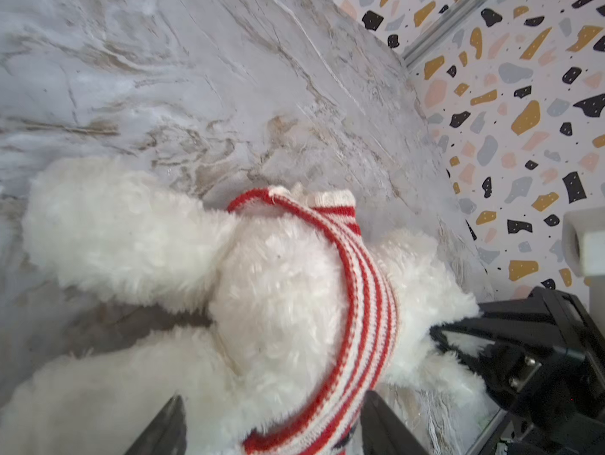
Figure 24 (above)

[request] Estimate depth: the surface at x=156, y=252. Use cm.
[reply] 13.7 cm
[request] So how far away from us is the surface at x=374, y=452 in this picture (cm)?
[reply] 7.9 cm
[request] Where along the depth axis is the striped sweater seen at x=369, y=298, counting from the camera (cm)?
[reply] 15.7 cm
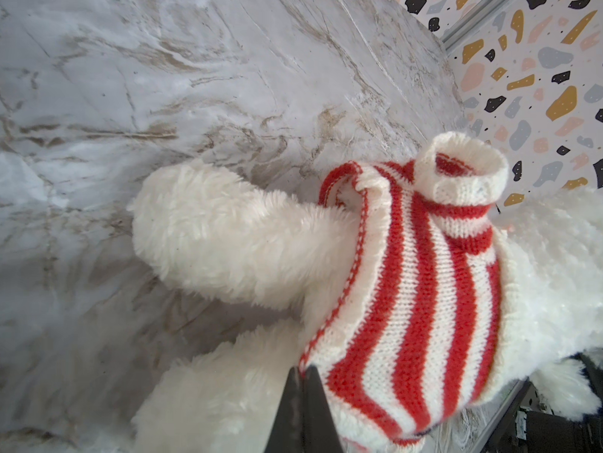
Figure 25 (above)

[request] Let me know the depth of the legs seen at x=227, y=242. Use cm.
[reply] 11.3 cm
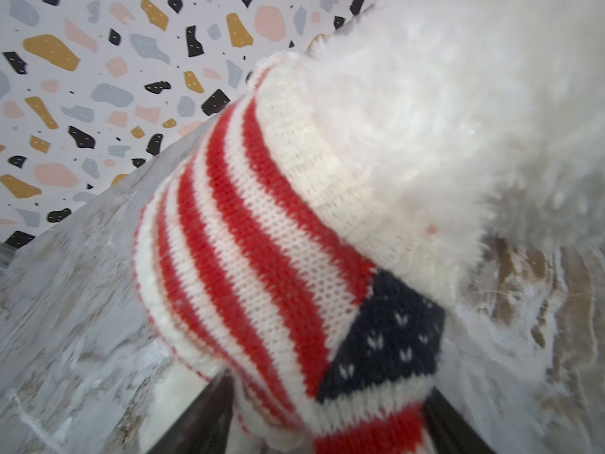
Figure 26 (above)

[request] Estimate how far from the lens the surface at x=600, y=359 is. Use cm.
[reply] 11.1 cm
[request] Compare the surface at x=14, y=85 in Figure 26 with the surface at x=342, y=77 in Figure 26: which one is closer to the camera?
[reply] The surface at x=342, y=77 in Figure 26
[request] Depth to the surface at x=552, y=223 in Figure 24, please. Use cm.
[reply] 63.8 cm
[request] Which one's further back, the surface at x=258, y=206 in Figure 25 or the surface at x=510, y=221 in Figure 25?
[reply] The surface at x=510, y=221 in Figure 25
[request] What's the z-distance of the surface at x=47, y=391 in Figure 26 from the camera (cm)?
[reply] 26.8 cm
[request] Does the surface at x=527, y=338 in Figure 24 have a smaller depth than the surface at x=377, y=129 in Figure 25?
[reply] Yes
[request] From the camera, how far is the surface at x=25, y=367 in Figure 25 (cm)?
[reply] 11.4 cm
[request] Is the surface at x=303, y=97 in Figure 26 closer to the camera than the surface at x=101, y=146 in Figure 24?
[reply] Yes
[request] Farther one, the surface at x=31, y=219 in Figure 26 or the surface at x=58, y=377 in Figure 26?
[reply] The surface at x=31, y=219 in Figure 26
